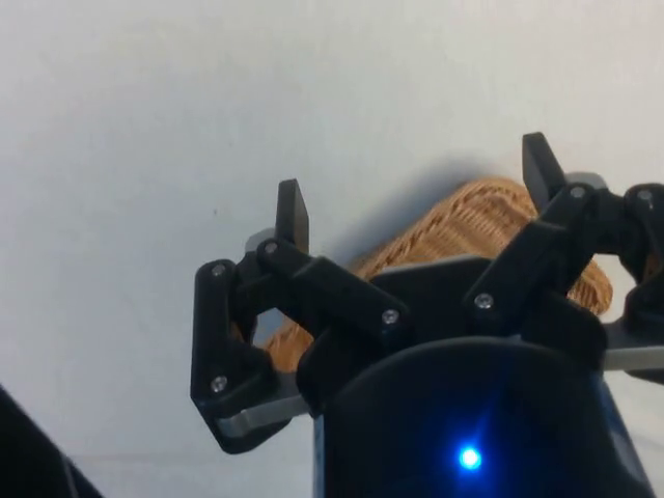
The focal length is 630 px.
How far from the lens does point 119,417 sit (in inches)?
28.22

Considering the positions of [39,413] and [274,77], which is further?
[39,413]

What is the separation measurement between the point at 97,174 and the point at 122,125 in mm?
53

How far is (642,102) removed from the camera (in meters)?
0.505

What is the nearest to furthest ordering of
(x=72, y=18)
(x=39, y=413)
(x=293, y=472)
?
(x=72, y=18) < (x=39, y=413) < (x=293, y=472)

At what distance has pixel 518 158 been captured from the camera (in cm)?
53.0

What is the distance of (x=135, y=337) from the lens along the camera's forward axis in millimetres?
638

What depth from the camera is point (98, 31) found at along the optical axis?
0.446 metres

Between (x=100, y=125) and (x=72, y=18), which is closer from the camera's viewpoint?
(x=72, y=18)

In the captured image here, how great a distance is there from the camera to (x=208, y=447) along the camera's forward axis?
0.765m

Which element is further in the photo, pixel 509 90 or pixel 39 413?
pixel 39 413

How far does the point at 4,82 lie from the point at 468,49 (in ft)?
1.118

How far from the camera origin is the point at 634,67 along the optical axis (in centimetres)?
48.6

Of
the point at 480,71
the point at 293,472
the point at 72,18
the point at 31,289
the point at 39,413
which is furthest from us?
the point at 293,472

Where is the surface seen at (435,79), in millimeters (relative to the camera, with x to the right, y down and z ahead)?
(77, -138, 482)

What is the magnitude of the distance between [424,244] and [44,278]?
1.147 ft

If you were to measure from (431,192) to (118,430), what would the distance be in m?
0.456

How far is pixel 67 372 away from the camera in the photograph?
0.665 meters

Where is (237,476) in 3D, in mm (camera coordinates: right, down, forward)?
(-123, 275, 806)

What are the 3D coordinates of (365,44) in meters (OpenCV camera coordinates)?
(0.023, -0.158, 0.462)

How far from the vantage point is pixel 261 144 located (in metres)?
0.509

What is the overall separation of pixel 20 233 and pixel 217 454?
368 mm

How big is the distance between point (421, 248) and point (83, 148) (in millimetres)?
297
